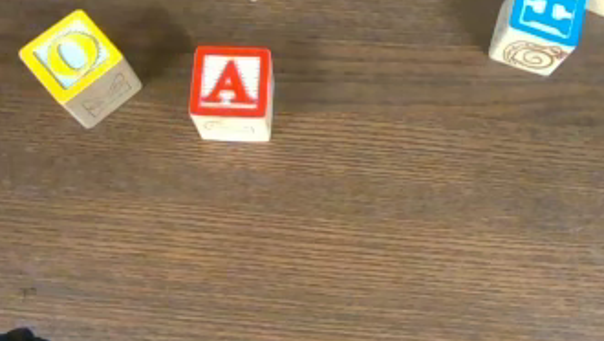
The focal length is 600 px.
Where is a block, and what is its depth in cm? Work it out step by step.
Location: (74, 57)
Edges: (47, 29), (115, 108)
Apparent span = sqrt((115 - 47)**2 + (108 - 29)**2) = 104 px
True span ~ 4.1 cm
Depth = focal length * true span / apparent span = 600 * 4.1 / 104 = 23.7 cm
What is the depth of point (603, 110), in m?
0.275
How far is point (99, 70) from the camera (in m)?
0.235
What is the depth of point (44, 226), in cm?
24.5
